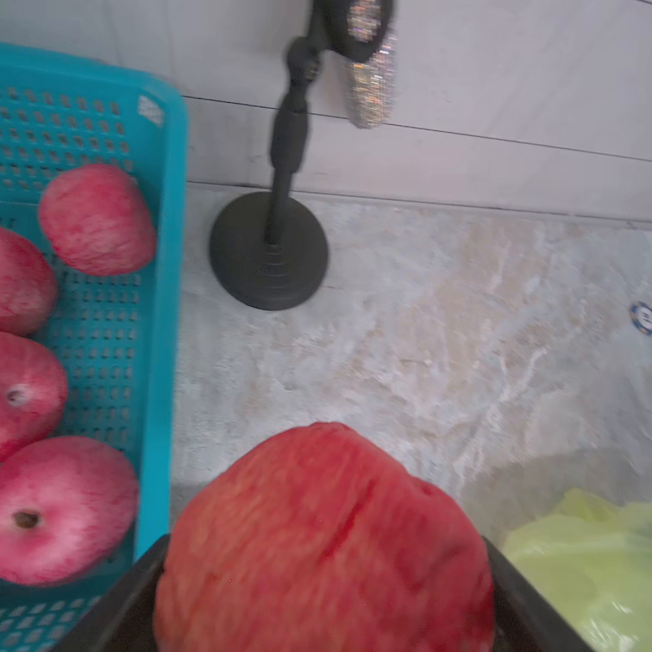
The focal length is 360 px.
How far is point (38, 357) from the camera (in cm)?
22.7
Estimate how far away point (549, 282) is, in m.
0.41
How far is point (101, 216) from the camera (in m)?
0.25
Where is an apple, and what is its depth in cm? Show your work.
Position in the image: (322, 536)
Edge pixels: (172, 537), (480, 537)
Size in pixels = 480 - 172 = 308 px
True size ~ 6.0 cm
Depth = focal length * true size / size in pixels = 360 * 6.0 / 308 = 7.0 cm
